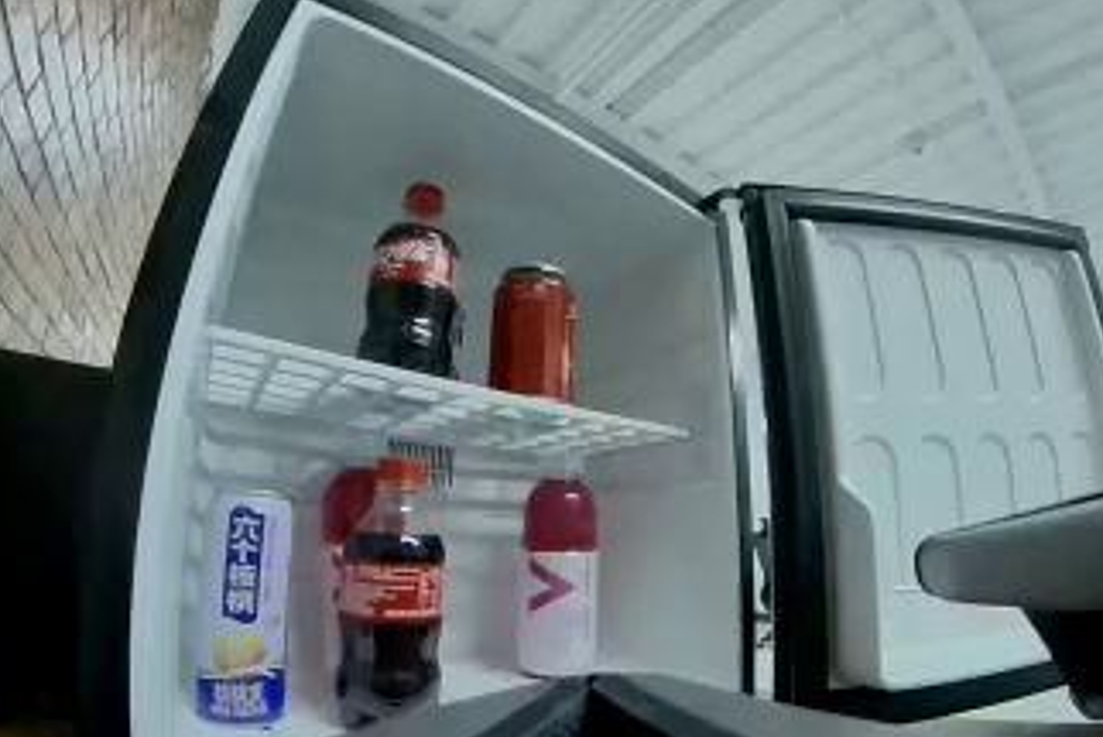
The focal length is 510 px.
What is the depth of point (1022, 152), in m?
1.932
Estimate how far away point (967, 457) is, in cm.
38.1
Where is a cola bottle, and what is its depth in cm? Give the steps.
Location: (416, 317)
Opposite edges: (369, 269), (454, 283)
Apparent span = √((454 - 369)² + (283 - 269)²) = 86 px
Real span ≈ 5.6 cm
Depth = focal length × real span / apparent span = 510 × 5.6 / 86 = 33.2 cm
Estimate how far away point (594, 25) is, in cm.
172.7
